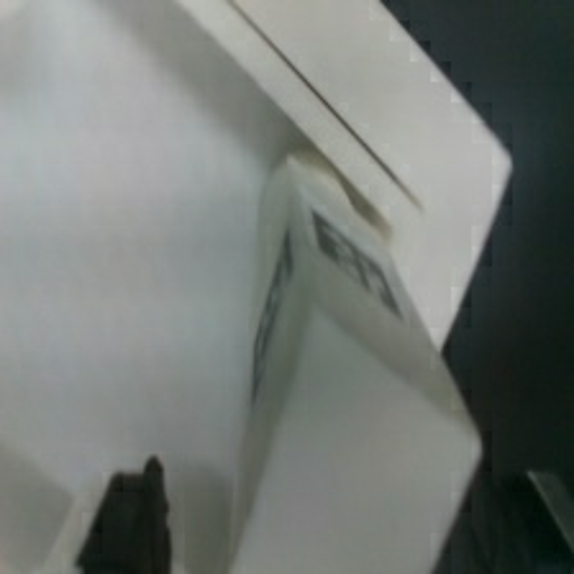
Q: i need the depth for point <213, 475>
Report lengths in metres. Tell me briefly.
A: 0.169 metres, roughly.
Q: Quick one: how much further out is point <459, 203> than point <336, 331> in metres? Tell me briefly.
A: 0.066 metres more distance.
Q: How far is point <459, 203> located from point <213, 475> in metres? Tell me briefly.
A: Somewhere around 0.112 metres.
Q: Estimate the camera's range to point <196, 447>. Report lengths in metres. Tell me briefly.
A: 0.166 metres from the camera.
